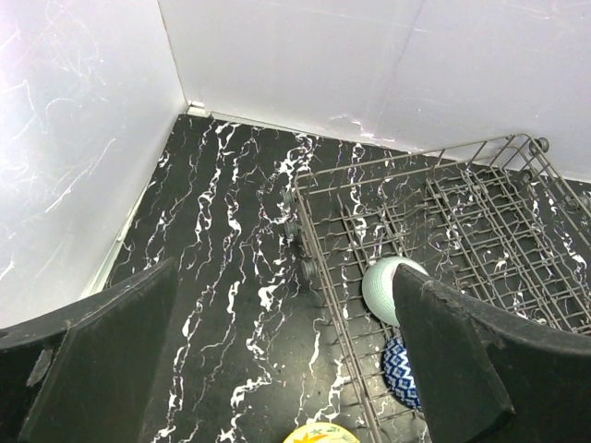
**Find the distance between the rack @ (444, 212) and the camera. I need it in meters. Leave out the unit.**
0.663

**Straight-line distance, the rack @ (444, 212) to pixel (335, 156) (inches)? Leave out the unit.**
9.1

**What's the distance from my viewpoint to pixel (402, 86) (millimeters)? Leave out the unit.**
626

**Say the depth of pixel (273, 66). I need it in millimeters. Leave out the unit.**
648

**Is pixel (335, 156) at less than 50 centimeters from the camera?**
no

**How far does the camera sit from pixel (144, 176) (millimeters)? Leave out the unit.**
668

